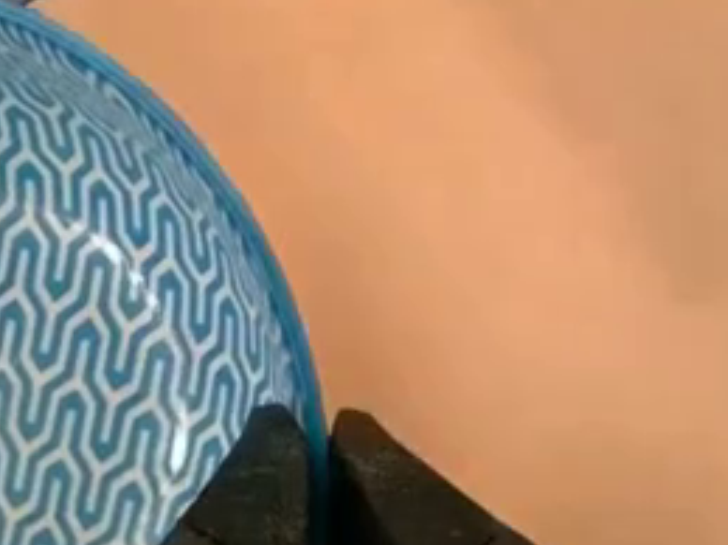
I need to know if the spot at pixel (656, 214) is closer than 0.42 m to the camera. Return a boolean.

True

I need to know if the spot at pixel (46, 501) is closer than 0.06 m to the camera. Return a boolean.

False

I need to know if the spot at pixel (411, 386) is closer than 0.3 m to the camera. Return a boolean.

True

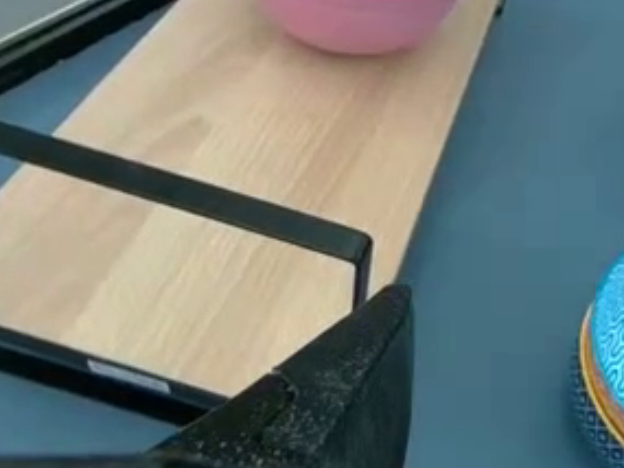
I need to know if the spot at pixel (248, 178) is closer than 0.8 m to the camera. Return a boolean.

True

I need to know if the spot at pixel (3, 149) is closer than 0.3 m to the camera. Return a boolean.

True

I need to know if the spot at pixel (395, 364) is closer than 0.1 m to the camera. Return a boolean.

True

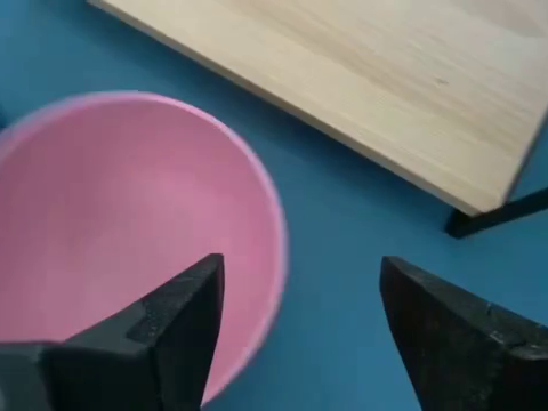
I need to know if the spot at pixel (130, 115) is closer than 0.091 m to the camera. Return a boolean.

False

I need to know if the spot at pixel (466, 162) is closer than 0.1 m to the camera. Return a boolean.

False

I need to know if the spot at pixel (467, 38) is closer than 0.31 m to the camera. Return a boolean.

True

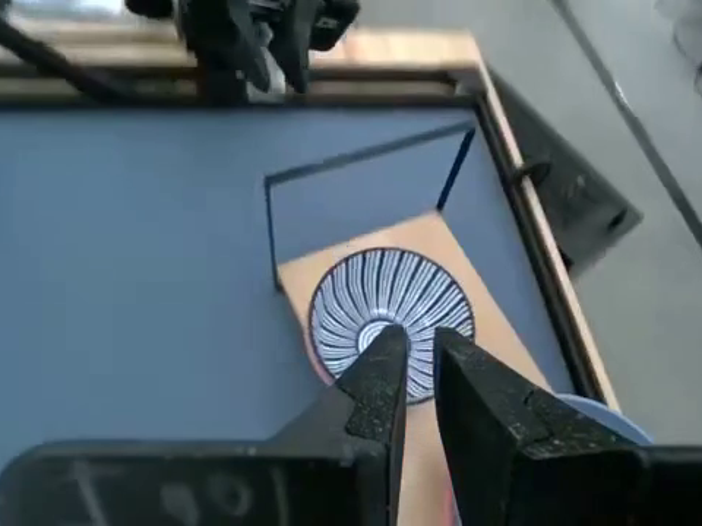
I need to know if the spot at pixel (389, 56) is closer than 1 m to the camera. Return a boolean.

True

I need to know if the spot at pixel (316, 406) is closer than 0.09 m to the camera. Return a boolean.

True

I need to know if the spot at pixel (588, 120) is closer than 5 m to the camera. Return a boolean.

True

